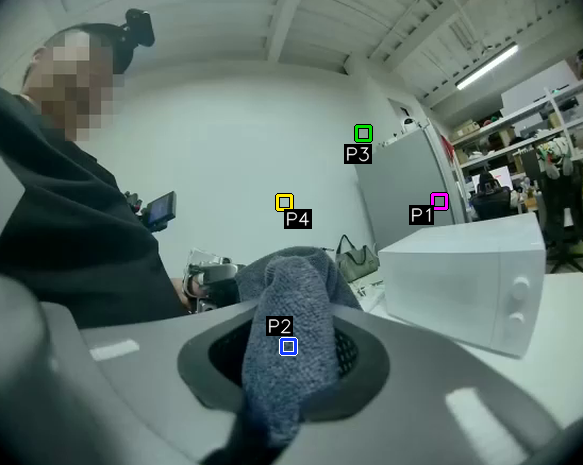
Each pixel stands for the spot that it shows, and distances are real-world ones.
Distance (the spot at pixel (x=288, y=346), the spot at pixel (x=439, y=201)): 94.6 cm.
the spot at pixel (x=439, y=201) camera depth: 62.0 cm.
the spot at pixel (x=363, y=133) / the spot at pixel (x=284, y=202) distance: 101.9 cm.
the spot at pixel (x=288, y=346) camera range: 5.2 cm.
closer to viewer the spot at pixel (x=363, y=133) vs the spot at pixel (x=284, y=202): The spot at pixel (x=284, y=202).
